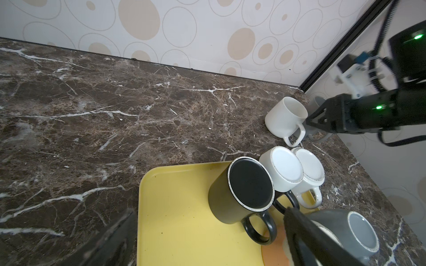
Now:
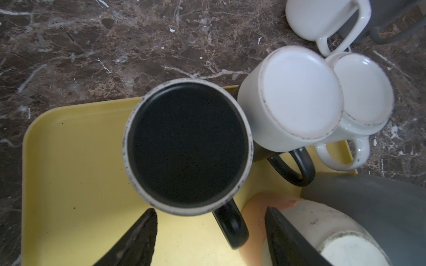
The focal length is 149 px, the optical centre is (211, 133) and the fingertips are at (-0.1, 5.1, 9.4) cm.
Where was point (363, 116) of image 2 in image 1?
[313, 176]
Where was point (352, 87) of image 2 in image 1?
[305, 163]
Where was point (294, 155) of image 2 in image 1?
[287, 195]
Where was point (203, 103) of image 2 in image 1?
[252, 167]
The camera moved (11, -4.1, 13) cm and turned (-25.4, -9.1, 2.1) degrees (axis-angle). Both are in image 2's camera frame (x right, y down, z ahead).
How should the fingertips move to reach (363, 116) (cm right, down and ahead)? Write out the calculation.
In image 1: (313, 176)
Lens distortion: small
Corrected for the turn = (313, 176) rotated by (25.4, 9.1, -2.1) degrees = (350, 105)
Shift in x = 350 − 363 = -13 px
Pixels from centre = 350 − 211 = 139 px
Depth = (focal length × move right − pixels from centre × move ahead) / shift = (149 × 11 − 139 × 13) / (-13) = (1639 − 1807) / (-13) = -168 / (-13) = 12.9 cm
Right of the camera ≈ 13.3 cm
Down from the camera ≈ -1.4 cm
Offset = (right, down, depth) − fingertips = (13.3, -1.4, 12.9) − (-0.1, 5.1, 9.4) = (13.4, -6.5, 3.5) cm
Is that point where the fingertips would close? no
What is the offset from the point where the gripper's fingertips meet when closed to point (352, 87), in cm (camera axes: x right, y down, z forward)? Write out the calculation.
In image 1: (305, 163)
Lens distortion: small
Corrected for the turn = (305, 163) rotated by (25.4, 9.1, -2.1) degrees = (344, 91)
Shift in x = 344 − 352 = -8 px, too small to triangulate
Depth ≈ 13.9 cm
Right of the camera ≈ 13.2 cm
Down from the camera ≈ -4.0 cm
Offset = (right, down, depth) − fingertips = (13.2, -4.0, 13.9) − (-0.1, 5.1, 9.4) = (13.3, -9.1, 4.5) cm
Is that point where the fingertips would close? no
